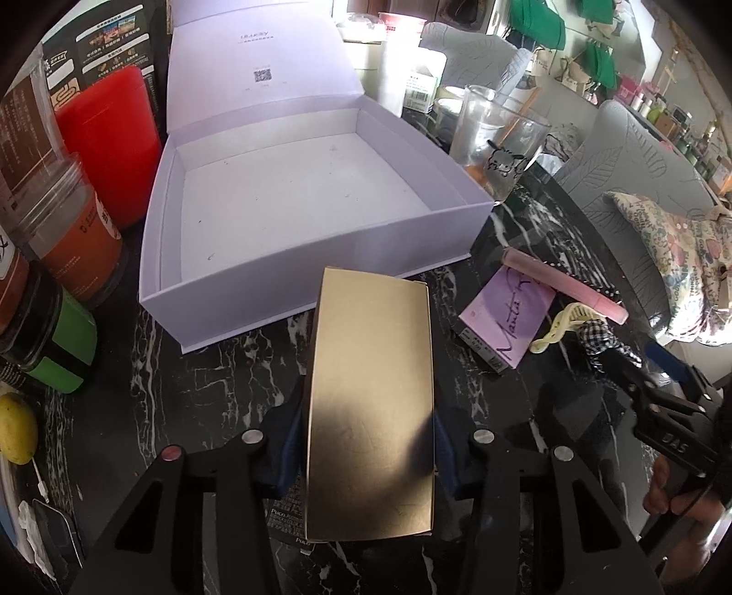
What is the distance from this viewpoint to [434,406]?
0.316 feet

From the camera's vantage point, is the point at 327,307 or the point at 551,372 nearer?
the point at 327,307

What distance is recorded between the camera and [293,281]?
0.148 meters

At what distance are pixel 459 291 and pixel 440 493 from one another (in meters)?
0.137

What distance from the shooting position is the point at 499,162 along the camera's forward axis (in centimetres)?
20.1

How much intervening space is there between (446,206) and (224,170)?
225 mm

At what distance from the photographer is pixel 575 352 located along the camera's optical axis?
0.182 metres

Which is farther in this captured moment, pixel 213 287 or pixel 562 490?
pixel 213 287

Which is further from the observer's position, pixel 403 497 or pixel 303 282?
pixel 303 282

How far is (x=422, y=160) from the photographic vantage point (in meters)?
0.218

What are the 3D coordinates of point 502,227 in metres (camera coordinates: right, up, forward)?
(0.134, 0.080, 0.243)

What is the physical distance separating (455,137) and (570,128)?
6.639 feet

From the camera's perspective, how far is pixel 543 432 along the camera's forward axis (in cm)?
14.9

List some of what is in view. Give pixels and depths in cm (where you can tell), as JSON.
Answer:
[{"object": "open lavender box", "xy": [292, 283], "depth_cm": 14.9}, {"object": "red canister", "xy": [109, 141]}, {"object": "lemon", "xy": [16, 427]}, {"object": "gold box", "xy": [370, 366], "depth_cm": 9.5}]

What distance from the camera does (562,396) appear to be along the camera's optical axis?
0.532 feet

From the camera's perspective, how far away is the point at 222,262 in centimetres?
18.4

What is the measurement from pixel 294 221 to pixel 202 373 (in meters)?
0.133

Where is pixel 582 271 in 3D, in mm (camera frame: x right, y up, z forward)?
(233, 42, 233)
